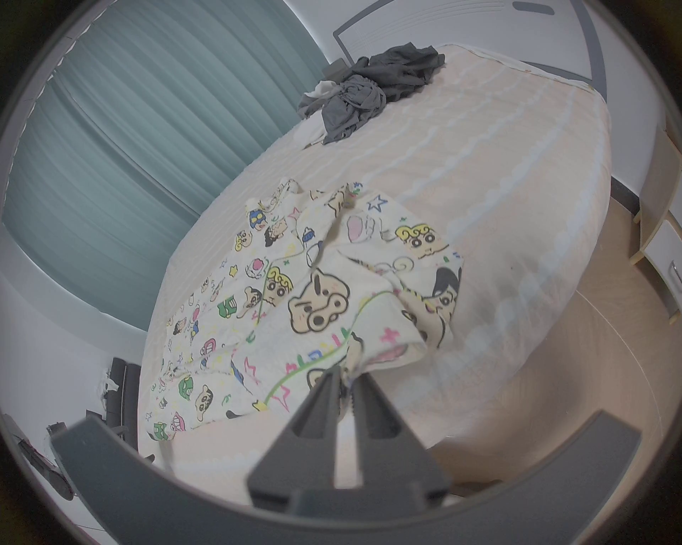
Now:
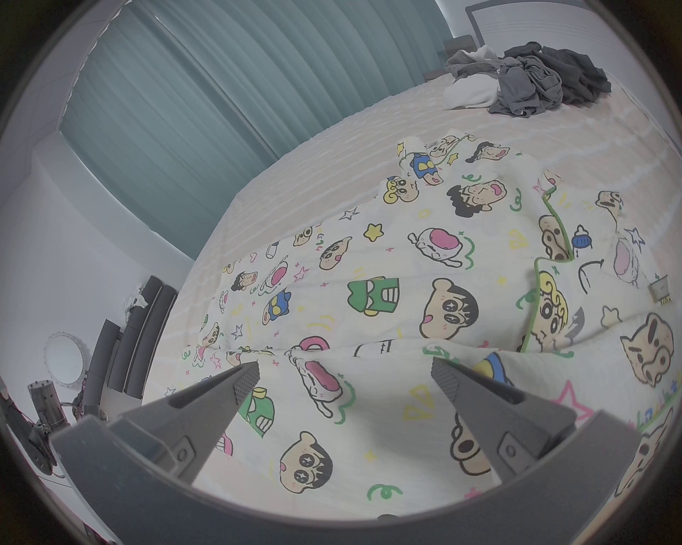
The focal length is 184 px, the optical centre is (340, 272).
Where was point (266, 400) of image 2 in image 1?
[190, 379]
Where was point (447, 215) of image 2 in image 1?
[262, 248]
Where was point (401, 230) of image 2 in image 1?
[243, 266]
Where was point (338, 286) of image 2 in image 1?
[215, 308]
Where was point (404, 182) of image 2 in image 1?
[245, 234]
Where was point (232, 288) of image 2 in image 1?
[174, 334]
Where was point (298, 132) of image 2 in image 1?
[211, 188]
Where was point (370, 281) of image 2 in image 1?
[225, 300]
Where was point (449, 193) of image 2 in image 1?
[265, 233]
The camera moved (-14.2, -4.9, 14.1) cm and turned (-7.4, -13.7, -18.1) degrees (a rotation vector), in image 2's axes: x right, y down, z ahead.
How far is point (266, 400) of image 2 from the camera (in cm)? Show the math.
Match in image 1: (190, 379)
Lens distortion: too large to triangulate
Depth by eye ≈ 13.3 cm
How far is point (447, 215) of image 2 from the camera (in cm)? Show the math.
Match in image 1: (262, 248)
Lens distortion: too large to triangulate
Depth by eye ≈ 16.4 cm
